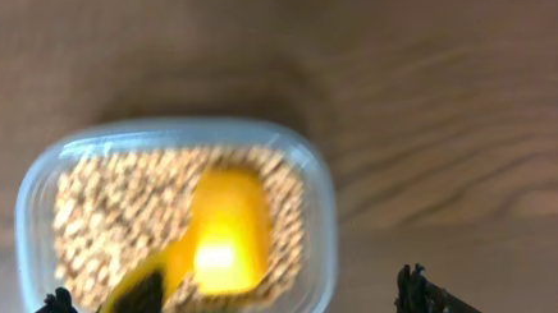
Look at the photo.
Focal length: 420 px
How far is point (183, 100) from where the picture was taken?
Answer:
27.4 cm
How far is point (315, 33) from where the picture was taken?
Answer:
29.1 cm
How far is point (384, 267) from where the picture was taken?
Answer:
30.4 cm
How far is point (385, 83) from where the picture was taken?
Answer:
30.1 cm
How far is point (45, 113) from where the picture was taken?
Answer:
25.7 cm
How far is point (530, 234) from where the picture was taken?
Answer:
32.4 cm
